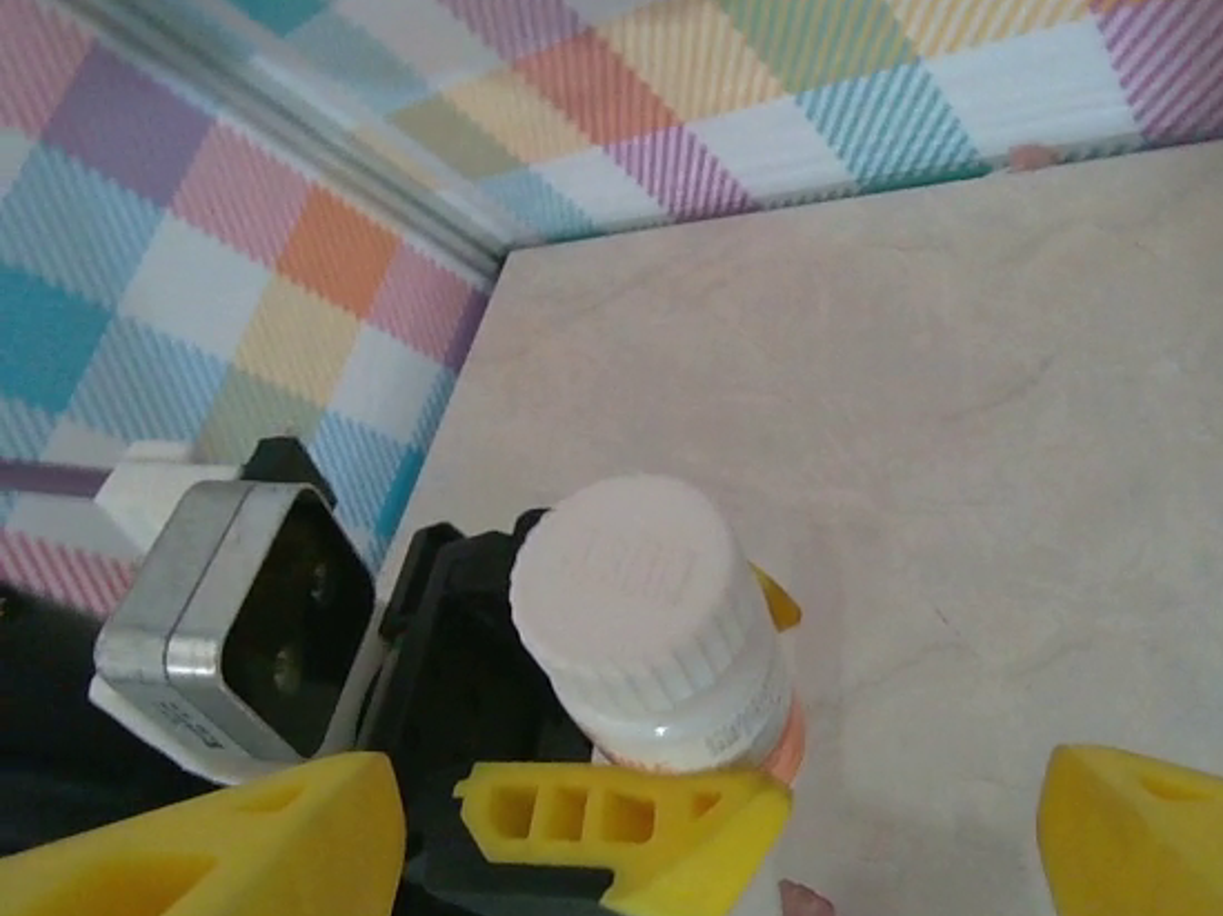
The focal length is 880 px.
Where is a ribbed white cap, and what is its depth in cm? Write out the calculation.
Position in the image: (634, 592)
Endpoints: (575, 493), (689, 697)
Apparent size = sqrt((689 - 575)^2 + (697 - 493)^2) = 234 px
Physical size ≈ 4.2 cm
Depth = focal length * physical size / apparent size = 880 * 4.2 / 234 = 15.8 cm
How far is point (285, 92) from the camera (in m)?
0.70
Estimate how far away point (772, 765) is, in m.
0.17
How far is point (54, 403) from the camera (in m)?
0.63
